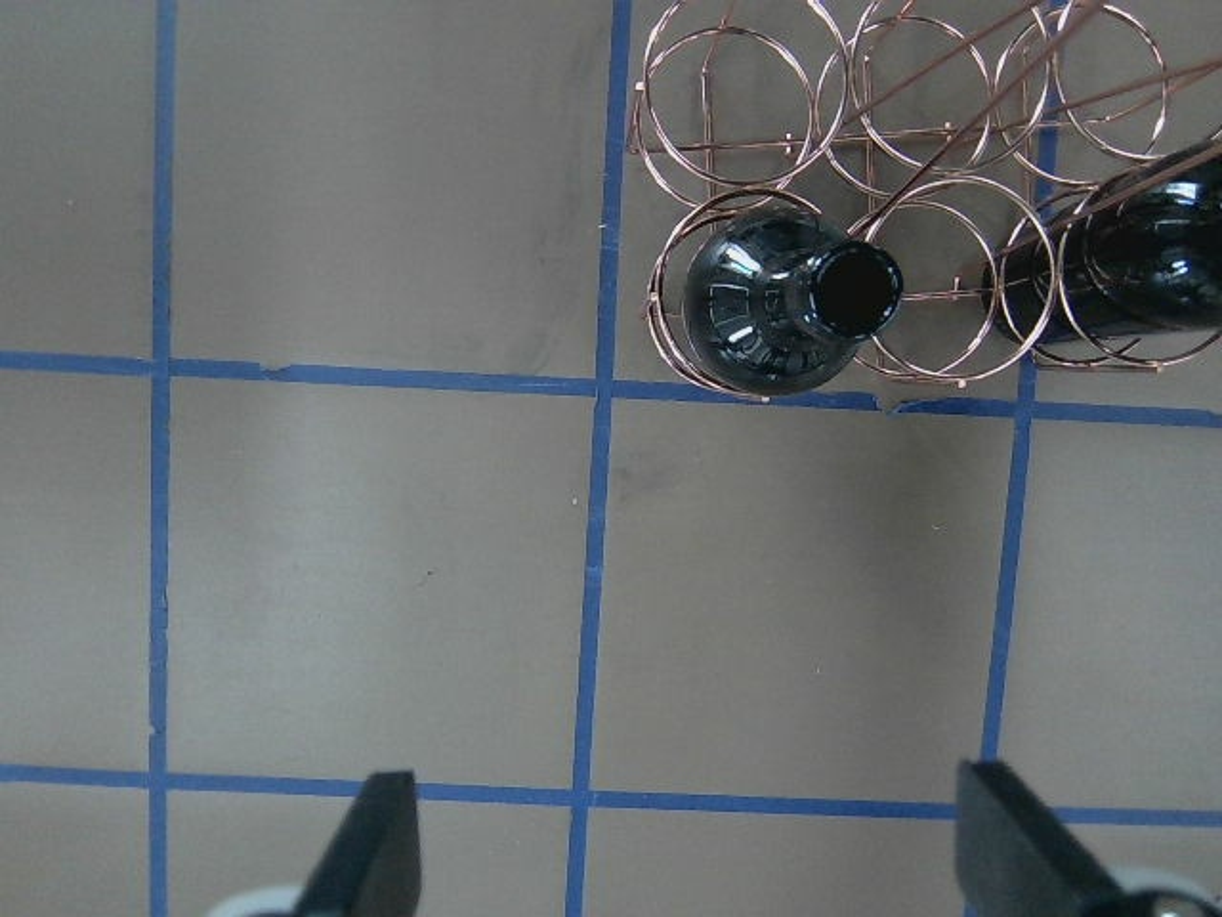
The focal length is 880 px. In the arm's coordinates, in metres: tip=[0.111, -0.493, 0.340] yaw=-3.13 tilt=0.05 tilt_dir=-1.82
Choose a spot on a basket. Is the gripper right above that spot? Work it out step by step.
Basket: pixel (785, 144)
Going straight down, the gripper lands at: (632, 533)
Gap right in the image ≈ 0.086 m
Gap up in the image ≈ 0.212 m
Image right, in the arm's axes = (cos(yaw), sin(yaw)) = (cos(-3.13), sin(-3.13)) = (-1.000, -0.012)
Image up, in the arm's axes = (-sin(yaw), cos(yaw)) = (0.012, -1.000)
Move = gap right × image right + gap up × image up = 0.086 × (-1.000, -0.012) + 0.212 × (0.012, -1.000) = (-0.083, -0.213) m
Goal = tip + move = (0.111, -0.493) + (-0.083, -0.213) = (0.028, -0.706) m
Distance to move = √((-0.083)² + (-0.213)²) = 0.229 m
Lined up (within 0.02 m)? 0.229 ≥ 0.02, so no
